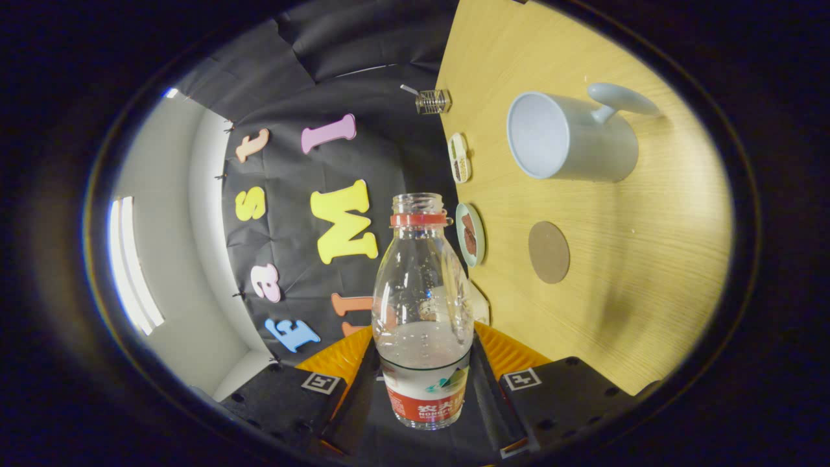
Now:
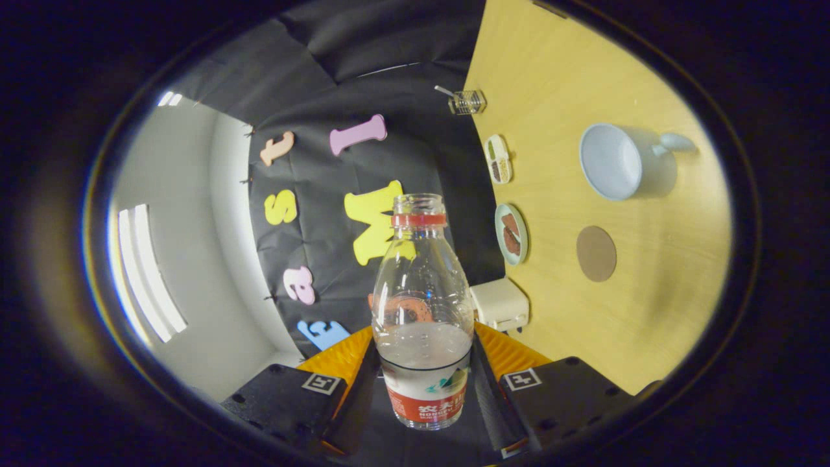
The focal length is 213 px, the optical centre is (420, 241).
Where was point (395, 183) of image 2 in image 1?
[360, 182]
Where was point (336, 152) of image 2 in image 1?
[306, 150]
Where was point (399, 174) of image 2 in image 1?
[365, 174]
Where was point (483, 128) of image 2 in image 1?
[448, 127]
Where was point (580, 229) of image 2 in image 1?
[531, 226]
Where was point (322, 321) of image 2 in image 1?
[288, 320]
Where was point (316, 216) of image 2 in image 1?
[283, 213]
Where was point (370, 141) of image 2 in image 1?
[339, 140]
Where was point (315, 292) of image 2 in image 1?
[280, 290]
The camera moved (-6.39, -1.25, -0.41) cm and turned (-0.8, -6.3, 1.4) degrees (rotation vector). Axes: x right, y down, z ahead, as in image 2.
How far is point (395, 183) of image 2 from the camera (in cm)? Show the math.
In image 1: (360, 182)
Lens distortion: too large to triangulate
Depth ≈ 83.9 cm
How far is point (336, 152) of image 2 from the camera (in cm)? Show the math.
In image 1: (306, 150)
Lens distortion: too large to triangulate
Depth ≈ 86.4 cm
